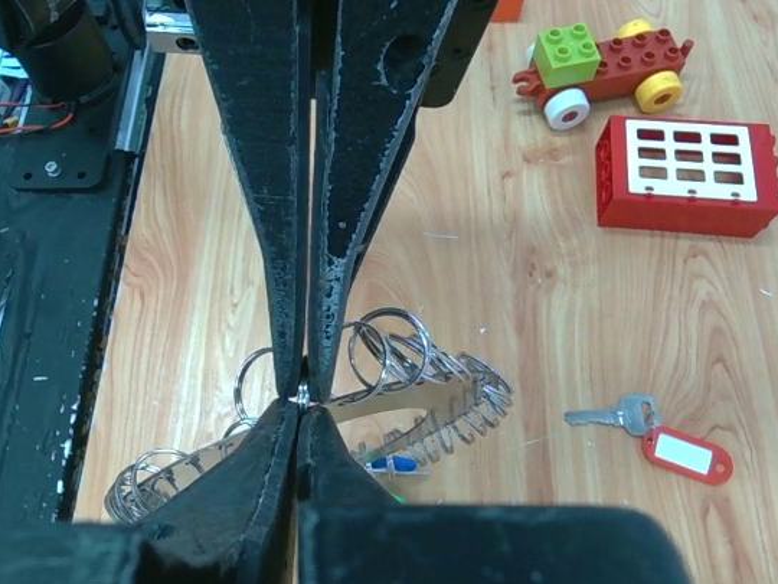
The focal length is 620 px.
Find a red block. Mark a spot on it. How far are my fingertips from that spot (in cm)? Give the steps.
Where the fingertips would meet: at (300, 417), depth ≈ 14.9 cm
Red block: at (685, 172), depth ≈ 37.3 cm
Forward = object depth - fingertip depth = 37.3 - 14.9 = 22.4 cm
Right of the fingertips ≈ 22.5 cm
Down from the fingertips ≈ -12.1 cm
Distance = √(forward² + right² + down²) = √(22.4² + 22.5² + (-12.1)²) = 34.0 cm
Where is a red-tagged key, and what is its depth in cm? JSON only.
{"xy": [680, 453], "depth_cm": 34.1}
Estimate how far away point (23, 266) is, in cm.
42.0
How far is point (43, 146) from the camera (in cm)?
44.9
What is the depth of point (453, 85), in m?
0.16
